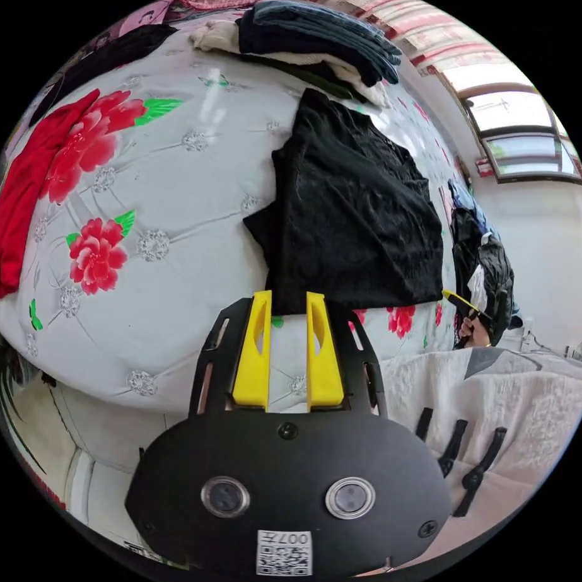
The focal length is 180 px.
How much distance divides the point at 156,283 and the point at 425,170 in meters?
0.878

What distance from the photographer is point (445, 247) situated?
0.516 m

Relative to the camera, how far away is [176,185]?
0.515ft

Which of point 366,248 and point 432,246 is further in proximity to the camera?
point 432,246

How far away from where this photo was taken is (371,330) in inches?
11.78

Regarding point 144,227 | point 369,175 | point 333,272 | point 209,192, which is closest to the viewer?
point 144,227

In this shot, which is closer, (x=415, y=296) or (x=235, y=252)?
(x=235, y=252)

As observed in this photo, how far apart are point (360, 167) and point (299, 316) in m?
0.304

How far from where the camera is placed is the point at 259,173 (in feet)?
0.659

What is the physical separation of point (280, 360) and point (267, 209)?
18.8 cm

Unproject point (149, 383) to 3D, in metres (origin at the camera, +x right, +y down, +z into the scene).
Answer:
(-0.157, 0.102, 0.142)

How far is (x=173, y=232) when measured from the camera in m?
0.161

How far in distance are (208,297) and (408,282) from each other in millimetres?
396

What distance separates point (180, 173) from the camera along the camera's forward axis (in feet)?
0.514

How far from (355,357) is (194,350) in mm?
165

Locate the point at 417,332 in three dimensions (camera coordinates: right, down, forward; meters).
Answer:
(0.335, 0.109, 0.392)

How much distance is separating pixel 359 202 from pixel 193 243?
264 mm

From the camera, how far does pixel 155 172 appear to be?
142mm

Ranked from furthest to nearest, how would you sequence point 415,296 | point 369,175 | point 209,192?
point 415,296, point 369,175, point 209,192

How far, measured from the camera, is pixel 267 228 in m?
0.199

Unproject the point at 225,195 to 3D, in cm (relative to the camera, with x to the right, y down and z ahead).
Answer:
(-7.8, -11.3, 18.4)

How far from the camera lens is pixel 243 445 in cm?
4.1
